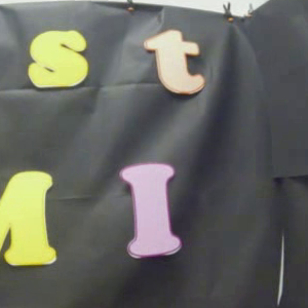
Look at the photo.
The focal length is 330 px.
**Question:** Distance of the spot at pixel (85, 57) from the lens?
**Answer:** 1.036 metres

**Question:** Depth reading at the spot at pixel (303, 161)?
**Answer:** 0.912 metres

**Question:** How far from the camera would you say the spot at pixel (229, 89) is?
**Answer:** 1.091 metres

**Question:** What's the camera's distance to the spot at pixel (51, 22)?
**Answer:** 1.039 metres

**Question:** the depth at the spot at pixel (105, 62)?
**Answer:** 1.048 metres

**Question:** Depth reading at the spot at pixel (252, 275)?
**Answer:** 0.947 metres

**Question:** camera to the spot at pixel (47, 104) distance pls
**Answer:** 0.968 metres

